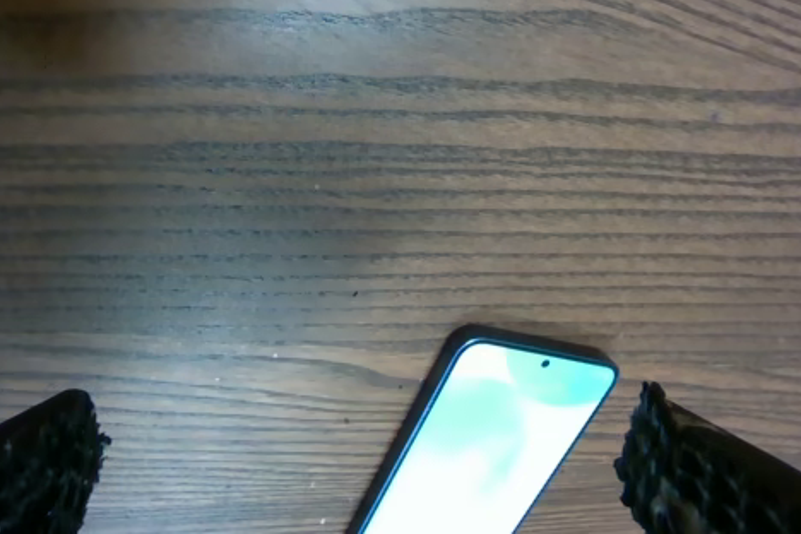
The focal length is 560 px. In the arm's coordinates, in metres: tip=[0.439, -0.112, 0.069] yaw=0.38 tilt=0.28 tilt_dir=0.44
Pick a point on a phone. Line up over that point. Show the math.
Phone: pixel (516, 389)
Where the gripper would land: (296, 234)
Gap right in the picture ~ 0.077 m
Gap up in the picture ~ -0.068 m
Picture right, in the arm's axes = (cos(yaw), sin(yaw)) = (cos(0.38), sin(0.38)) = (0.929, 0.371)
Picture up, in the arm's axes = (-sin(yaw), cos(yaw)) = (-0.371, 0.929)
Move = gap right * picture right + gap up * picture up = 0.077 * (0.929, 0.371) + (-0.068) * (-0.371, 0.929) = (0.097, -0.035) m
Target = tip + move = (0.439, -0.112) + (0.097, -0.035) = (0.536, -0.147) m
Length of the move = sqrt(0.097**2 + (-0.035)**2) = 0.103 m
Lined up already (within 0.02 m)? 0.103 >= 0.02, so no
